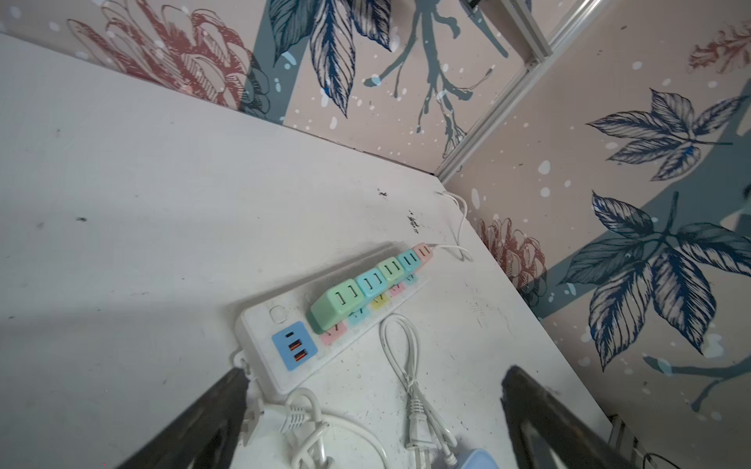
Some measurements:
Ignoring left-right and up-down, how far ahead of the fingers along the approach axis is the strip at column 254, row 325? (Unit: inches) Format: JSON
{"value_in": 4.6}

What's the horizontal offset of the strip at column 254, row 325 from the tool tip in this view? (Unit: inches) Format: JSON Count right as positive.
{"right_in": -4.1}

